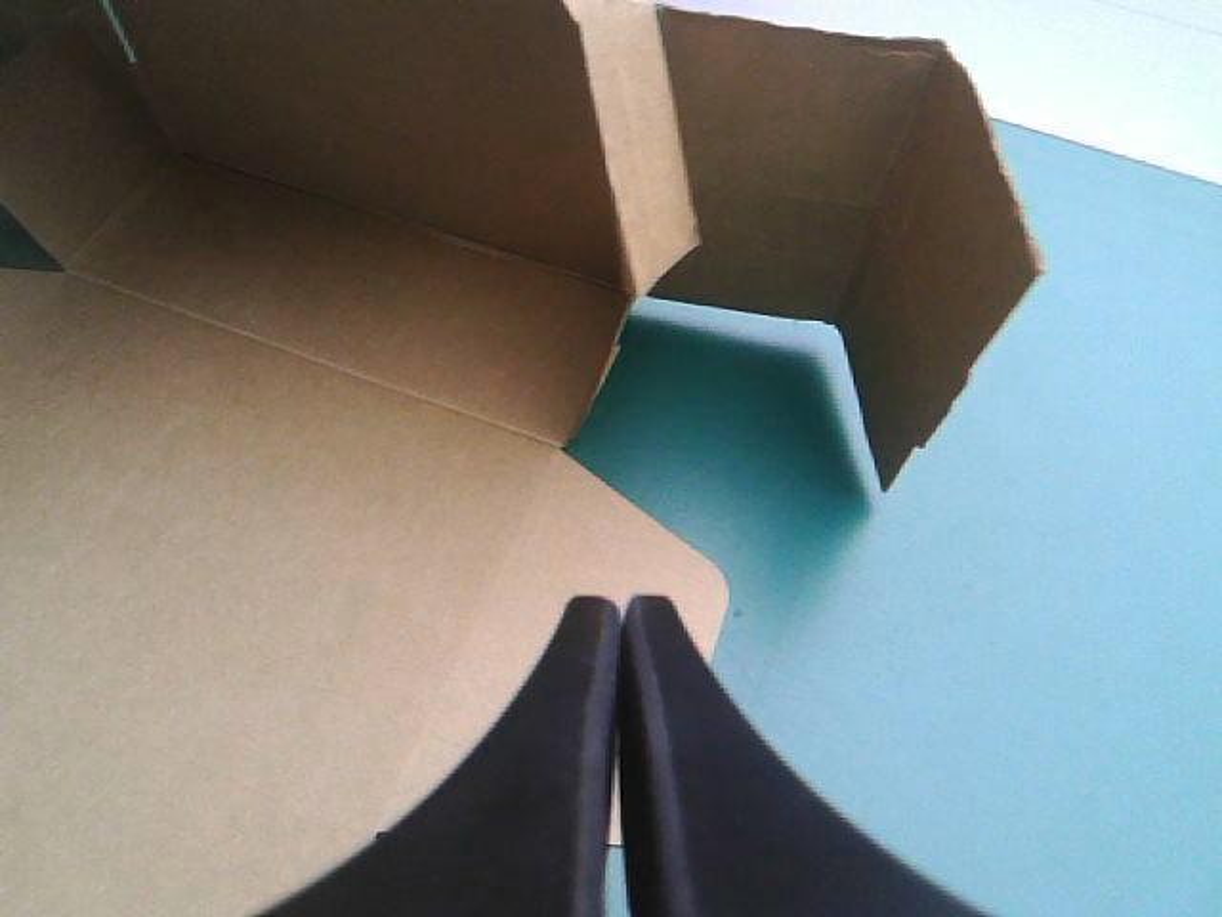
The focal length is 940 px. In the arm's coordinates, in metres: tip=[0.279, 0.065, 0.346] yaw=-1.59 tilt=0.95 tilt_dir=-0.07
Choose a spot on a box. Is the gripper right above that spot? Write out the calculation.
Box: pixel (289, 575)
Going straight down, the gripper lands at: (542, 908)
Error right in the picture ≈ -0.113 m
Error up in the picture ≈ 0.122 m
Picture right, in the arm's axes = (cos(yaw), sin(yaw)) = (cos(-1.59), sin(-1.59)) = (-0.019, -1.000)
Picture up, in the arm's axes = (-sin(yaw), cos(yaw)) = (1.000, -0.019)
Move = error right × picture right + error up × picture up = -0.113 × (-0.019, -1.000) + 0.122 × (1.000, -0.019) = (0.124, 0.111) m
Target = tip + move = (0.279, 0.065) + (0.124, 0.111) = (0.403, 0.176) m
Distance to move = √(0.124² + 0.111²) = 0.166 m
Lined up (within 0.02 m)? 0.166 ≥ 0.02, so no
